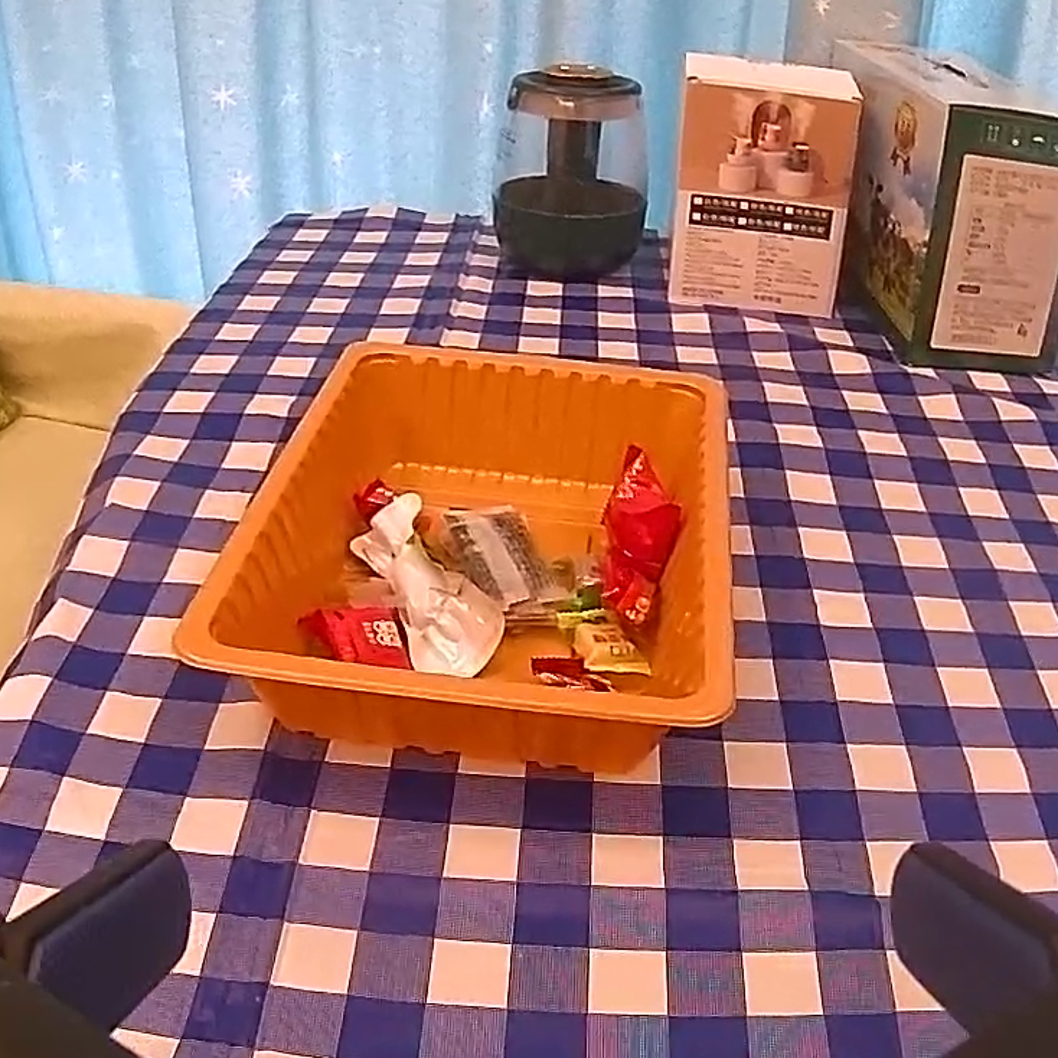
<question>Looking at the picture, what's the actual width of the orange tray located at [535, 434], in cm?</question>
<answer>21cm, roughly.</answer>
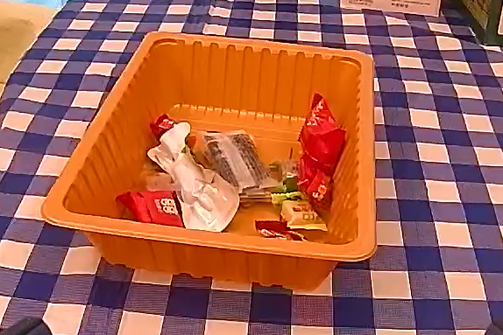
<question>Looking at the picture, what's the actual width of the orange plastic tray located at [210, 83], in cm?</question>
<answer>21cm, roughly.</answer>
